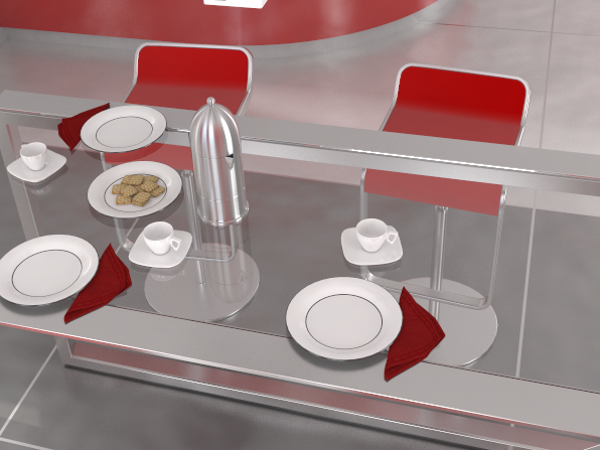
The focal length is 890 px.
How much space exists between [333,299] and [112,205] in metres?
0.57

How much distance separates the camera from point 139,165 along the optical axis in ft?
6.79

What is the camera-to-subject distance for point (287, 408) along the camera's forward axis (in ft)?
9.10

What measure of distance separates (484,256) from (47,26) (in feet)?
11.6

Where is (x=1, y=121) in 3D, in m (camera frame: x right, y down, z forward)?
(-0.77, -0.27, 2.27)

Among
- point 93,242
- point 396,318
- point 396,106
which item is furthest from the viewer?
point 396,106

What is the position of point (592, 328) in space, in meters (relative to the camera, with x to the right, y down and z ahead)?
(0.52, 0.18, 1.64)

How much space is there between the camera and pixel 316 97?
4.21m

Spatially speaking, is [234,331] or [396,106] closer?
[234,331]

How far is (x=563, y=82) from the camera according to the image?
423 centimetres

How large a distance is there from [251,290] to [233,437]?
1.10 meters

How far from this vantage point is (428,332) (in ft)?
5.39

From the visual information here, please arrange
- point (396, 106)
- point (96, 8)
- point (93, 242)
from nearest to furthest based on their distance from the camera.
point (93, 242) → point (396, 106) → point (96, 8)

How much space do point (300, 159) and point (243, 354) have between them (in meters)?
0.61

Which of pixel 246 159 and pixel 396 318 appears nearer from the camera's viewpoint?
pixel 396 318

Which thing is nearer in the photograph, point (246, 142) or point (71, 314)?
point (71, 314)

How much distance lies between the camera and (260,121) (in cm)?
222

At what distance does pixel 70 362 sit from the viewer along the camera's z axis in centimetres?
293

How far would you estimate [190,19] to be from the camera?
441 cm

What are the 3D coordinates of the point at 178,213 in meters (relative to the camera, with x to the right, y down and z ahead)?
(-0.27, -0.02, 1.94)

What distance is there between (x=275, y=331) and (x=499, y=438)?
4.00 ft

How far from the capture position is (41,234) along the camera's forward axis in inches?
75.0

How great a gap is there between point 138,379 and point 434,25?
8.86ft
